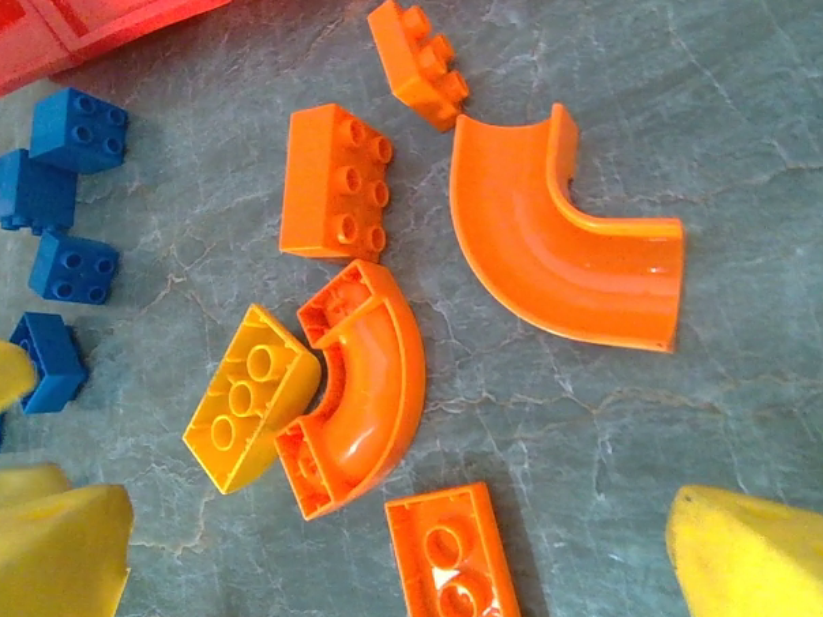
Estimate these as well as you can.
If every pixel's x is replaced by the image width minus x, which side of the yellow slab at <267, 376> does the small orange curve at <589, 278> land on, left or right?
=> left
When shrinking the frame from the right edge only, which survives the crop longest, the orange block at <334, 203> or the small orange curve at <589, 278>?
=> the orange block
